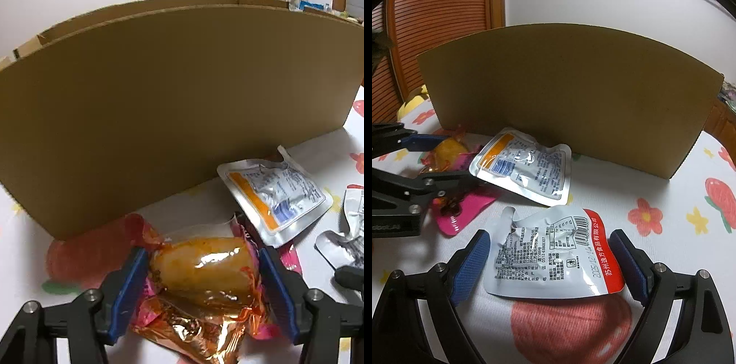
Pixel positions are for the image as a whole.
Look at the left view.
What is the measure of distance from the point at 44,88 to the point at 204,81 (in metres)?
0.074

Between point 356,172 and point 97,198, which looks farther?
point 356,172

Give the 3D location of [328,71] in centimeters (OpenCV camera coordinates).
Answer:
(10.8, -8.6, 12.7)

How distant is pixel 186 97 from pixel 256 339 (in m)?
0.134

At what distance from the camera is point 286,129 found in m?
0.162

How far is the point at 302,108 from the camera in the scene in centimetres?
14.9

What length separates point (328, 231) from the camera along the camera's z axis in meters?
0.129

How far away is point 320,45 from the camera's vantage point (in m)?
0.106

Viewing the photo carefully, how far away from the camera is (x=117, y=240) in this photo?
0.145 meters

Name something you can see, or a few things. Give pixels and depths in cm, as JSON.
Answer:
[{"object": "orange snack packet", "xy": [202, 285], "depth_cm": 9.7}]

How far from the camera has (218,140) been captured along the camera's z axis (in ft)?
0.457

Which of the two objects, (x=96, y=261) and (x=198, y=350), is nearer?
(x=198, y=350)

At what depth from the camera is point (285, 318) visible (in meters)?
0.065

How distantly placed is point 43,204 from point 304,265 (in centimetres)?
16.5

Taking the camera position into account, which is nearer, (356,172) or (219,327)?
(219,327)

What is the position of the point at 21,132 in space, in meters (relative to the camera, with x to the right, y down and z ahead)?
(-0.073, -0.023, 0.080)

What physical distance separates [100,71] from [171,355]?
0.141m

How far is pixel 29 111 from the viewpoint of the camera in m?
0.075
